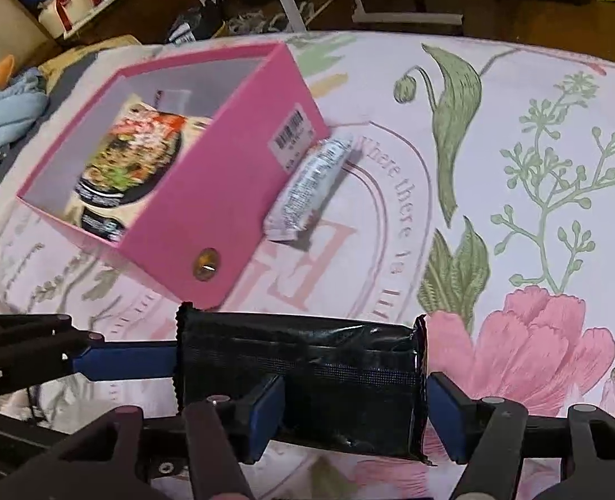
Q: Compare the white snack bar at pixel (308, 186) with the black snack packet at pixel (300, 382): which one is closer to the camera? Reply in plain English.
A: Should be the black snack packet.
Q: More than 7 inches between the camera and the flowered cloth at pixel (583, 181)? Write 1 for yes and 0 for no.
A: 1
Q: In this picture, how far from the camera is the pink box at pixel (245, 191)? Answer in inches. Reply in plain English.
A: Estimated at 13 inches.
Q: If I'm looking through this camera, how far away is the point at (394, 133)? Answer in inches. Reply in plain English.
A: 14 inches or so.
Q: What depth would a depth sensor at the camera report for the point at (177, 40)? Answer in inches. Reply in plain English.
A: About 45 inches.
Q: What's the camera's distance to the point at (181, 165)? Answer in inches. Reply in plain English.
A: 10 inches.
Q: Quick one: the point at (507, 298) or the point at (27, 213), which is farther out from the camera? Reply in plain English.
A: That's the point at (27, 213).
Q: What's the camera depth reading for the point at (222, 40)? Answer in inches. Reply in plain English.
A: Depth: 26 inches.
